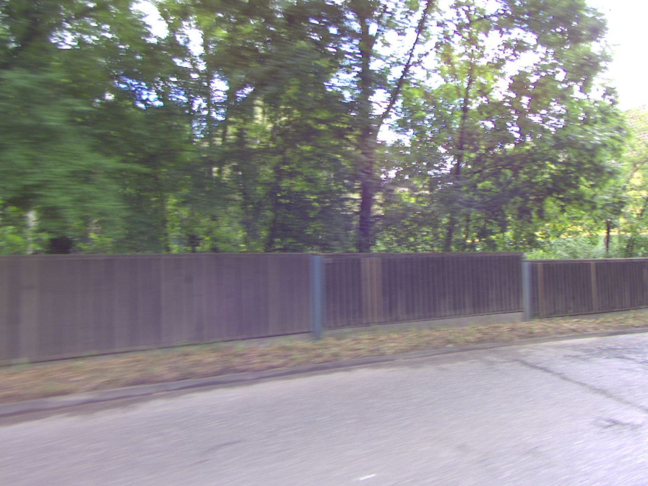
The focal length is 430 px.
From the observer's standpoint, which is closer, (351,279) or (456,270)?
(351,279)

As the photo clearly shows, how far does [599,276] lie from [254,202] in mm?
6647

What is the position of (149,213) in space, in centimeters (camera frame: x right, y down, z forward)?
(-270, -43, 672)

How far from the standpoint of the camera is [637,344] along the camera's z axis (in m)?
6.55

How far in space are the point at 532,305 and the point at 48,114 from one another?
24.8ft

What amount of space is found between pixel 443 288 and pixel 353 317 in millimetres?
1649

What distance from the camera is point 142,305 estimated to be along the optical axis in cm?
472

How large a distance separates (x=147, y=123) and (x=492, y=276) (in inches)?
229

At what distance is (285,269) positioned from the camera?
5526mm

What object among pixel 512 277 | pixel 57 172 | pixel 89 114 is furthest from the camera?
pixel 512 277

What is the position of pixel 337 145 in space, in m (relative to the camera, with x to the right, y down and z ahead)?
(0.23, -1.64, 7.56)

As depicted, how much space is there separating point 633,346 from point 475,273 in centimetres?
247

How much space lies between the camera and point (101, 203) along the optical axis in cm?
500

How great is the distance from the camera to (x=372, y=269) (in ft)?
20.1

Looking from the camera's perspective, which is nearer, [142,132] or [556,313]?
[142,132]

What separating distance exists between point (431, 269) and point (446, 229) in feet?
15.0

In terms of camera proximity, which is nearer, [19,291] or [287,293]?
[19,291]

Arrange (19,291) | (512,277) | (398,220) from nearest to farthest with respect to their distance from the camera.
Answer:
(19,291)
(512,277)
(398,220)

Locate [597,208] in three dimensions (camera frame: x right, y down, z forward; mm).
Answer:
(5853, -701, 9221)

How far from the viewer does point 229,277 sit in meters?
5.18

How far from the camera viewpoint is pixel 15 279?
413 cm

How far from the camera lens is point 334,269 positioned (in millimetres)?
5850

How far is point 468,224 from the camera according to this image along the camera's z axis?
12.4 metres
